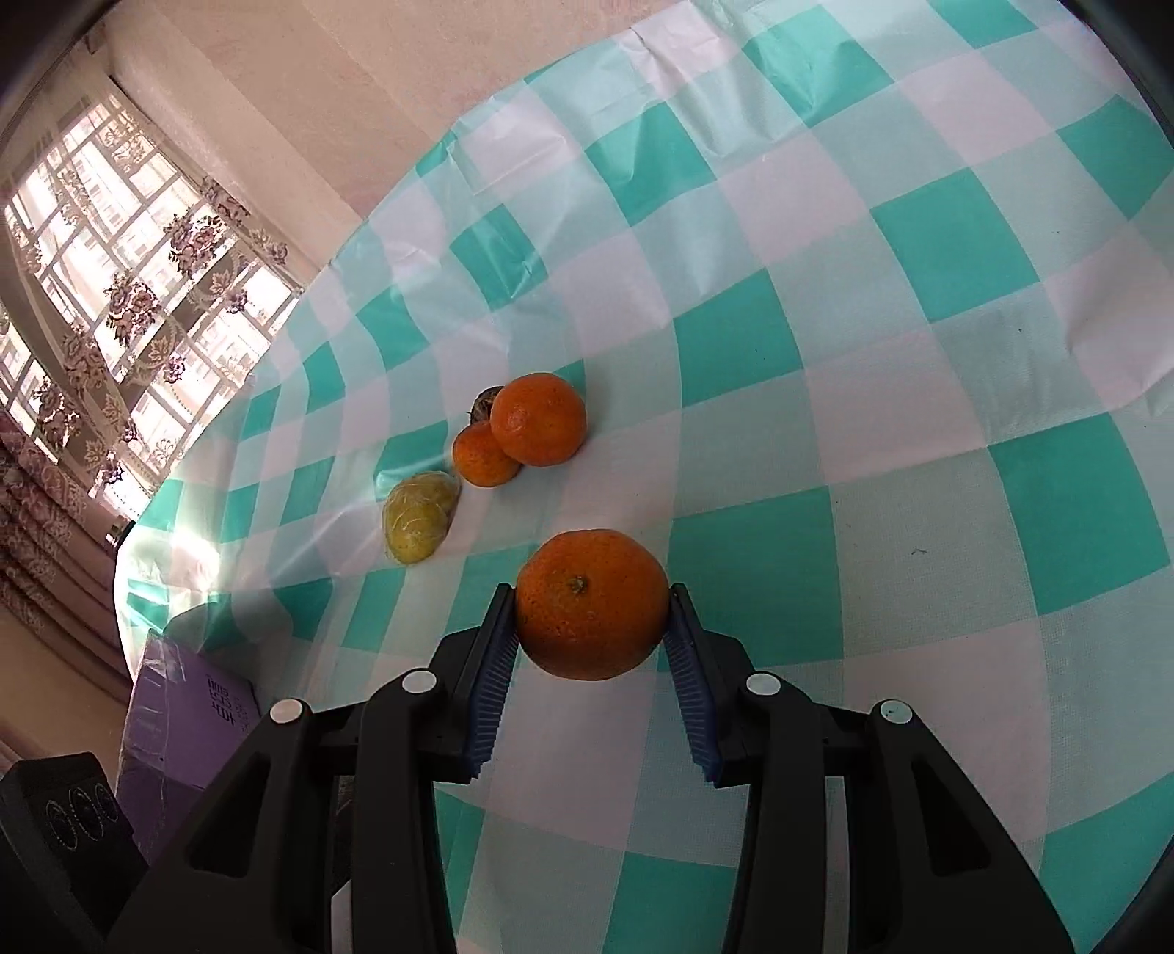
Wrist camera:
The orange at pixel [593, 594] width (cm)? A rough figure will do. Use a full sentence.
The breadth of the orange at pixel [593, 594] is about 4 cm.
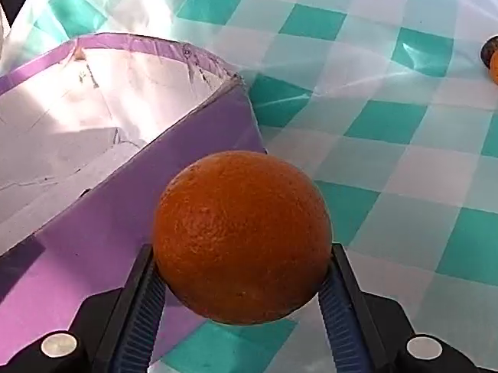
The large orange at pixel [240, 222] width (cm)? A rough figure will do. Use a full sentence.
The breadth of the large orange at pixel [240, 222] is about 4 cm.
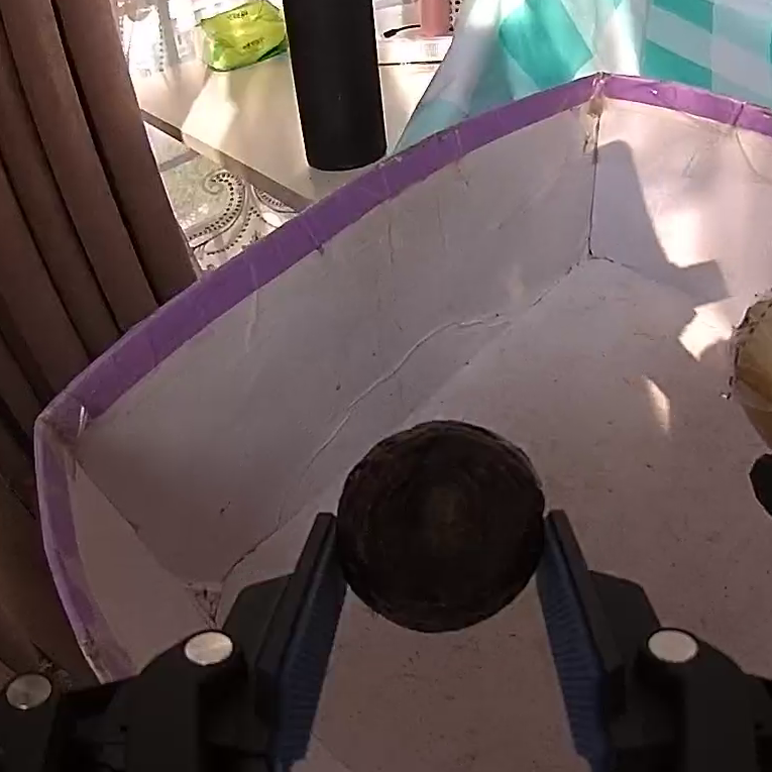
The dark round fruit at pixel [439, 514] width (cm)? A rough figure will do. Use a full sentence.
The breadth of the dark round fruit at pixel [439, 514] is about 4 cm.
